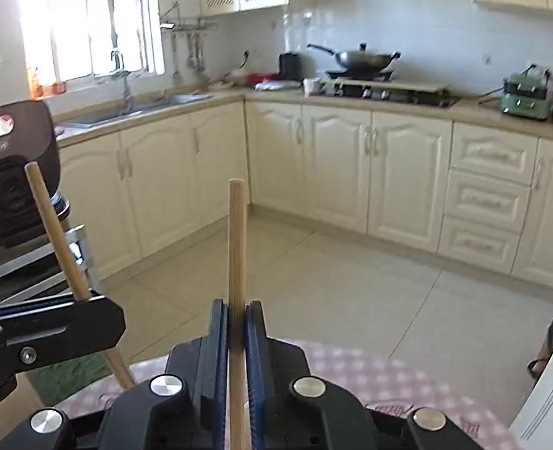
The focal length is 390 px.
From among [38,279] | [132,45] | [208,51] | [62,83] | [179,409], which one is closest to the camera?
[179,409]

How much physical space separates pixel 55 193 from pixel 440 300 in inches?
60.64

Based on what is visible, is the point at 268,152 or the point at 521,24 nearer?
the point at 521,24

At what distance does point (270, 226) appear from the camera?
2.293 m

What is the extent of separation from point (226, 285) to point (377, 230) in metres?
0.823

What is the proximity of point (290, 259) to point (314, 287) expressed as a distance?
0.882 ft

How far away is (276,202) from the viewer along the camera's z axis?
233.0cm

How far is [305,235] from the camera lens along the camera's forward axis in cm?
219.0

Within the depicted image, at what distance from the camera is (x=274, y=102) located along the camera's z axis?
2.048 metres

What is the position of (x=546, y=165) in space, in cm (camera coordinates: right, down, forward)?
(113.5, -23.3, 130.8)

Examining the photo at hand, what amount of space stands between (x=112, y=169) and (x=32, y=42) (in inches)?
37.77

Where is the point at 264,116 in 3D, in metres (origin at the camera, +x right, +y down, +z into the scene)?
(-0.059, -0.608, 2.118)

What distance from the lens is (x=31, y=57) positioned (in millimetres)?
1643

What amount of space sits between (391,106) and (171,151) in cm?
107.7

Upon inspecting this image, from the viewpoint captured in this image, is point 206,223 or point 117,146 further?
point 206,223

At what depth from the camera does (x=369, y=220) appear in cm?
198.8

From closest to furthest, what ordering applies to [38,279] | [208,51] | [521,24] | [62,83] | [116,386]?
[116,386] → [38,279] → [521,24] → [62,83] → [208,51]

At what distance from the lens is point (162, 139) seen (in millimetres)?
1770

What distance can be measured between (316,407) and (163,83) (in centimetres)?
254.3

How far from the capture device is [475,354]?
4.188ft

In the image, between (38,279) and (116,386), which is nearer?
(116,386)

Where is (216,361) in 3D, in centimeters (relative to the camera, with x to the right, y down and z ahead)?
(-1.3, 3.2, 8.6)

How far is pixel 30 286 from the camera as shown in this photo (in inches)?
31.56
